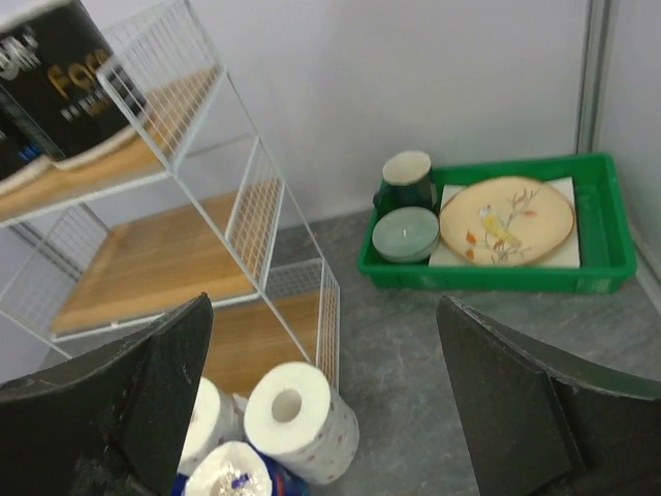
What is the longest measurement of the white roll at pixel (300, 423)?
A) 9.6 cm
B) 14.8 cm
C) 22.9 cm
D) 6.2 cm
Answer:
B
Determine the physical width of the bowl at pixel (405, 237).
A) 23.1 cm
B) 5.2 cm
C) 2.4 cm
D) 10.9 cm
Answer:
D
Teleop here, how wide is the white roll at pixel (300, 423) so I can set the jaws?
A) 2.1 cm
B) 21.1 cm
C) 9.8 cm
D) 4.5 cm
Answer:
C
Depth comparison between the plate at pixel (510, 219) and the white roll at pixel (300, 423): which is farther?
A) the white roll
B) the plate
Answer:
B
